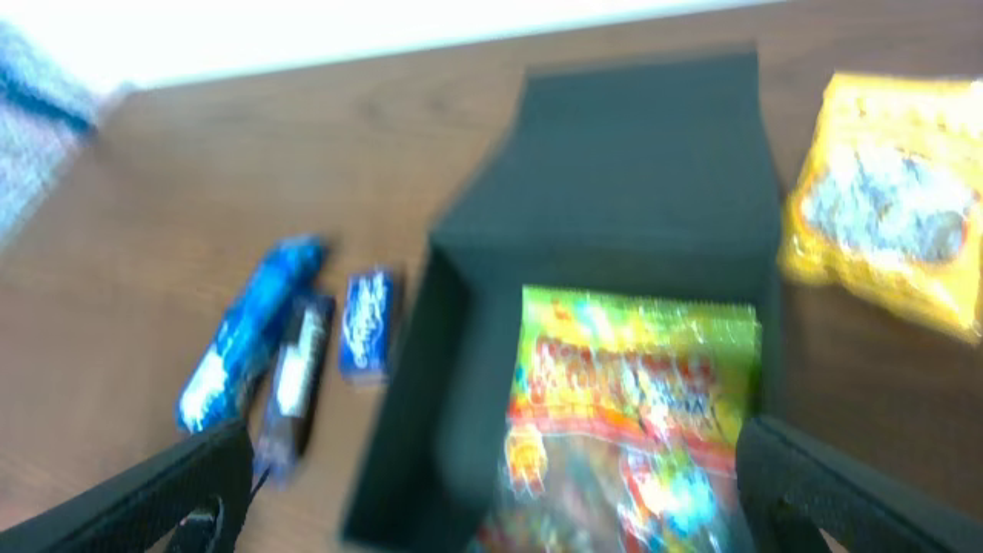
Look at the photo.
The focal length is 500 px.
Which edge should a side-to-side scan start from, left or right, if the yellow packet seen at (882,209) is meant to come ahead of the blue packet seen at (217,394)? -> right
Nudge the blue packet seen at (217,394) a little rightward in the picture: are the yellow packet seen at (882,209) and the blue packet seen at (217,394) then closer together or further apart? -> closer together
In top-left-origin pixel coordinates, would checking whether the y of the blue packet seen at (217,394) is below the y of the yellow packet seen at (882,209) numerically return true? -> no
